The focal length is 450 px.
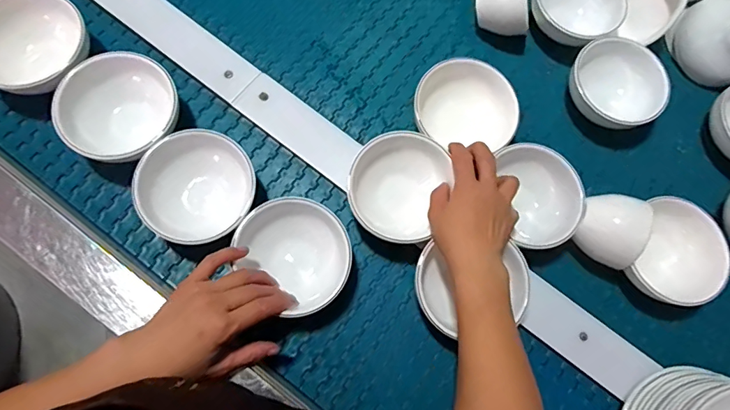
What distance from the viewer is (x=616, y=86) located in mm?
546

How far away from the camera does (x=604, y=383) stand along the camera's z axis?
0.47m

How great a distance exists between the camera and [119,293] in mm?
429

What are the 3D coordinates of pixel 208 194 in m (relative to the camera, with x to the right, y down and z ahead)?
(-0.169, -0.012, 0.483)

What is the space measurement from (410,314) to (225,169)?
253 mm

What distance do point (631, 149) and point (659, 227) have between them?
3.95 inches

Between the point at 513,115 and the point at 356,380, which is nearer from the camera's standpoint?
the point at 356,380

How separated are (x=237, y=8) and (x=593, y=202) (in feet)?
1.55

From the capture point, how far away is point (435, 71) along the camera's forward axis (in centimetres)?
49.6

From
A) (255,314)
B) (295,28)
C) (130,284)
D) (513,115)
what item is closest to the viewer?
(255,314)

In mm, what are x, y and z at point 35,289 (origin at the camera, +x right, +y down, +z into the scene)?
(-896, 229, 1221)

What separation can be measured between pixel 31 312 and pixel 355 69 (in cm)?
120.0

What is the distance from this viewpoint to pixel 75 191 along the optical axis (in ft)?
1.55

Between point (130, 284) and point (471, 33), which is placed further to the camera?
point (471, 33)

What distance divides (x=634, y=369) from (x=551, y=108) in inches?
12.28

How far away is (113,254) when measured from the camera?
43.7 cm

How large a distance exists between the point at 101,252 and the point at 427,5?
0.48m

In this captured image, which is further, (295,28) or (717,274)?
(295,28)

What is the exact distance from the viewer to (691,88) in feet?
1.93

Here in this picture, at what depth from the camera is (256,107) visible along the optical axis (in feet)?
1.71

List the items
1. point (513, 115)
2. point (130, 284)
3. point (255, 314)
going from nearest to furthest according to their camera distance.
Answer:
point (255, 314), point (130, 284), point (513, 115)

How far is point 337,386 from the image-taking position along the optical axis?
0.45m

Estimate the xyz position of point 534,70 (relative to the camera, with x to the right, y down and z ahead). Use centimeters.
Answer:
(21.7, -17.2, 57.2)
